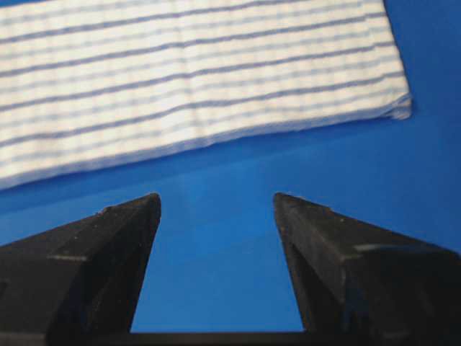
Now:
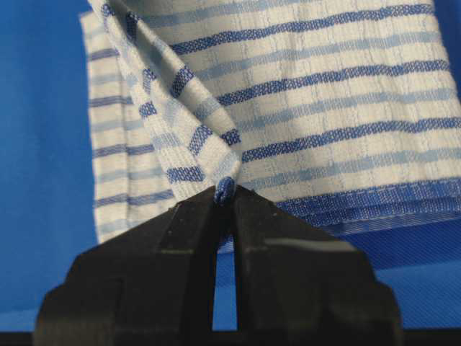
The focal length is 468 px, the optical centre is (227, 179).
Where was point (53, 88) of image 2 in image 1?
out of view
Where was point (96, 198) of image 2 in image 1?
out of view
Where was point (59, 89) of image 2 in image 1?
out of view
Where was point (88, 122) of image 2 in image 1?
out of view
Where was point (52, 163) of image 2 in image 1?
out of view
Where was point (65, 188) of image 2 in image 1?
out of view
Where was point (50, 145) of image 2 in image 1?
out of view
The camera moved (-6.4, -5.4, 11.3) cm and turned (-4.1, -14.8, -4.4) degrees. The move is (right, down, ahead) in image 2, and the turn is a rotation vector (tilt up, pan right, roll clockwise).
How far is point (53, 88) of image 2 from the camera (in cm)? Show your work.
Match in image 1: out of view, so can't triangulate
Depth ≈ 25.3 cm
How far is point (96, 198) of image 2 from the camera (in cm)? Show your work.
Match in image 1: out of view, so can't triangulate
Depth ≈ 22.8 cm
